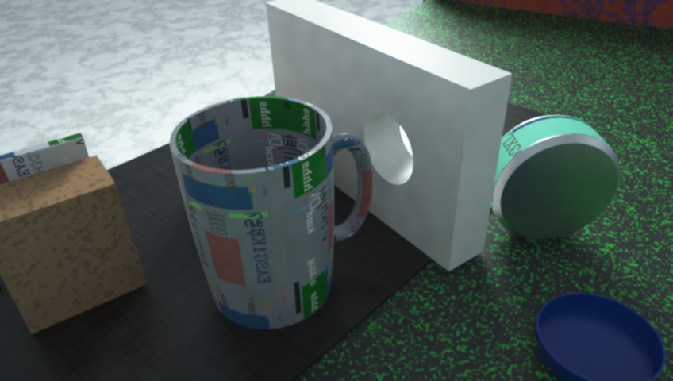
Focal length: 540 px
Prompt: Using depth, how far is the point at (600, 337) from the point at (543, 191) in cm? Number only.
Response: 9.7

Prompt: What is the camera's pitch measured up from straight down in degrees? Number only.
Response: 55

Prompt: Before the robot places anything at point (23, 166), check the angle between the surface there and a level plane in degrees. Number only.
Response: 78

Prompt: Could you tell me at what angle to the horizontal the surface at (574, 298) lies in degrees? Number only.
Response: 79

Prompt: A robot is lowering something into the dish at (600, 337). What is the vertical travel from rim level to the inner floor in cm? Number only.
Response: 1.0

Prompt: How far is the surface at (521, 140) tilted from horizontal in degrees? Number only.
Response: 39

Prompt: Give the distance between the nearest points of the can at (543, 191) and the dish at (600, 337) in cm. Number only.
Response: 5.9

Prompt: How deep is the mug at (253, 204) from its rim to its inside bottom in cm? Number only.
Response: 10.8

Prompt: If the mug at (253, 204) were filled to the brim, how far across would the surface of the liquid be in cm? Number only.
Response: 8.1

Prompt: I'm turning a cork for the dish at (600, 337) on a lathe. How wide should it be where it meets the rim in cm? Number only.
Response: 6.4

